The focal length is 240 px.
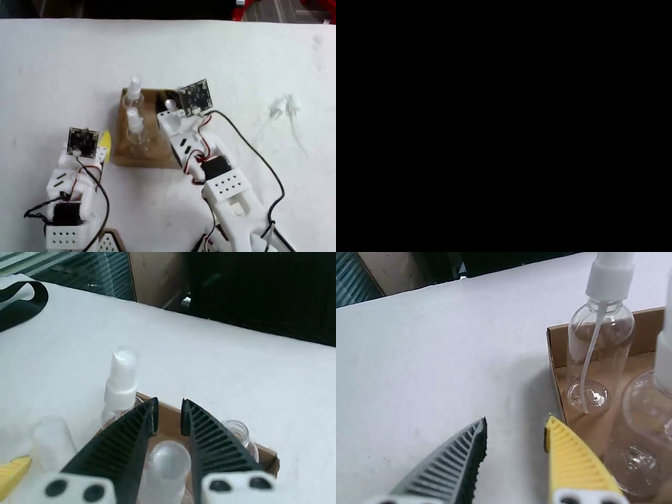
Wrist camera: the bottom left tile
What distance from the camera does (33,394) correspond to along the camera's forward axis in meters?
0.402

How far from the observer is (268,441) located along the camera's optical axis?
33.5 cm

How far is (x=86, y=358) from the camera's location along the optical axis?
1.566 feet

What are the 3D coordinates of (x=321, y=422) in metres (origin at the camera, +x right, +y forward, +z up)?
(0.224, 0.357, -0.066)

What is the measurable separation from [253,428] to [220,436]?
270mm

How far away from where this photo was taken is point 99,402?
397mm

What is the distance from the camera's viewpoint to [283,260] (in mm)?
550

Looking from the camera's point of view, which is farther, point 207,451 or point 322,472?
point 322,472

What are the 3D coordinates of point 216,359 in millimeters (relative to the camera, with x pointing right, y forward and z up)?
(89, 476, 38)

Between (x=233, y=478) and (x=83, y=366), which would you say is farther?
(x=83, y=366)

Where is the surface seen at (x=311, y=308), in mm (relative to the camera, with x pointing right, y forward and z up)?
(350, 599, 174)

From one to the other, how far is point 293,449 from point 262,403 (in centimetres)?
8.3

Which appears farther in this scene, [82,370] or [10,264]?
[10,264]

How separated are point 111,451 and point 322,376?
1.467 ft

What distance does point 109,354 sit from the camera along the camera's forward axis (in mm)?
488

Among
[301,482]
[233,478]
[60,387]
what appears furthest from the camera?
[60,387]

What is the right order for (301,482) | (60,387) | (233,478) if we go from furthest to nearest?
(60,387), (301,482), (233,478)

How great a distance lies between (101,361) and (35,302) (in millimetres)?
294

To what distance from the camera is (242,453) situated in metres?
0.093

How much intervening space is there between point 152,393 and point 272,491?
348mm

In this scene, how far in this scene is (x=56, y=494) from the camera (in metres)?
0.073

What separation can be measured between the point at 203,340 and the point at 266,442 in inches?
10.52

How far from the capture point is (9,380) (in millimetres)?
422
